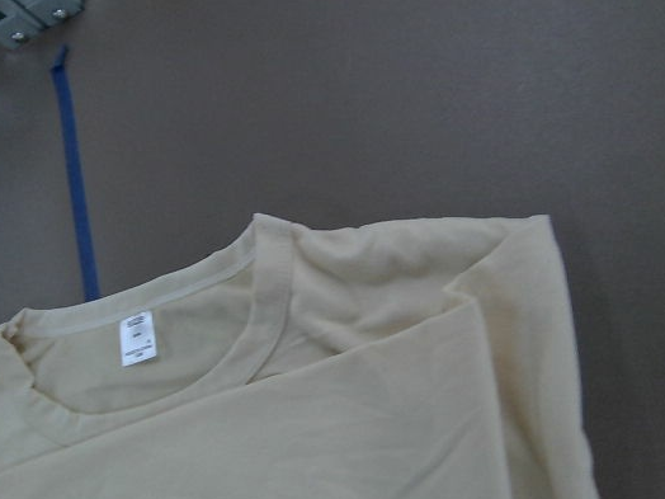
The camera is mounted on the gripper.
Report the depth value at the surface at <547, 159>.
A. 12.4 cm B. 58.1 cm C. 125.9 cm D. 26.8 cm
D. 26.8 cm
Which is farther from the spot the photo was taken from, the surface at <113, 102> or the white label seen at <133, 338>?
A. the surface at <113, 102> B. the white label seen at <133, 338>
A. the surface at <113, 102>
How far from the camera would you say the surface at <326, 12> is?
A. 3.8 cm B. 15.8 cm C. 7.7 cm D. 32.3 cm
D. 32.3 cm
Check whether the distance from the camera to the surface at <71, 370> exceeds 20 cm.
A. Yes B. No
A. Yes
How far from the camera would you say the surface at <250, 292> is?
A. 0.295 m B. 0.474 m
A. 0.295 m
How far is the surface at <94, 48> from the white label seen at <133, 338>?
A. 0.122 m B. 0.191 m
B. 0.191 m
